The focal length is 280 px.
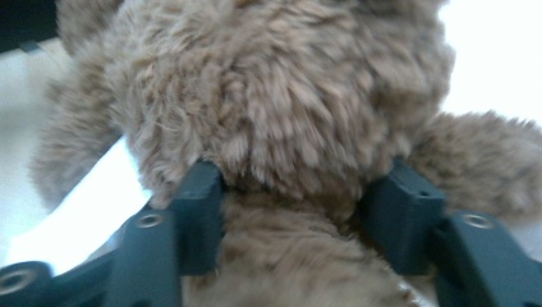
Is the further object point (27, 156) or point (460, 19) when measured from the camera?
point (460, 19)

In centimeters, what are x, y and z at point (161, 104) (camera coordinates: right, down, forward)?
(-3.5, -1.6, 8.8)

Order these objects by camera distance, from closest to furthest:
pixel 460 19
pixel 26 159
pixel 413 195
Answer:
1. pixel 413 195
2. pixel 26 159
3. pixel 460 19

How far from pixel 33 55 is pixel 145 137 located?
44.4 cm

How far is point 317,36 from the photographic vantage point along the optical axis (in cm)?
7.9

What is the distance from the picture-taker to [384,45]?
3.11 inches

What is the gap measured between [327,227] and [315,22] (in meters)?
0.061

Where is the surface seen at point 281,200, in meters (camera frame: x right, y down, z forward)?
(0.004, 0.015, 0.087)

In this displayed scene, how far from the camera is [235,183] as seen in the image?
8.7cm

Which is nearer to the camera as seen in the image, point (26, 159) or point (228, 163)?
point (228, 163)

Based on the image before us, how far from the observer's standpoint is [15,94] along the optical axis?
0.311m

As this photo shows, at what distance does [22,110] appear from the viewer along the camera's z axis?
28.2 centimetres

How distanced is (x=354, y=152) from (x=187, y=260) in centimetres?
5.4

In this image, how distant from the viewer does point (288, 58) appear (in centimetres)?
7.9

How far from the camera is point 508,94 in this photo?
0.209 metres

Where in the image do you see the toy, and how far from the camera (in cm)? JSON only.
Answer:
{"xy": [288, 128], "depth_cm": 7.8}

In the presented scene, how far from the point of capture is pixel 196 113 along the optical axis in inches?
3.35

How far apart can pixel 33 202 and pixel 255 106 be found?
7.72 inches
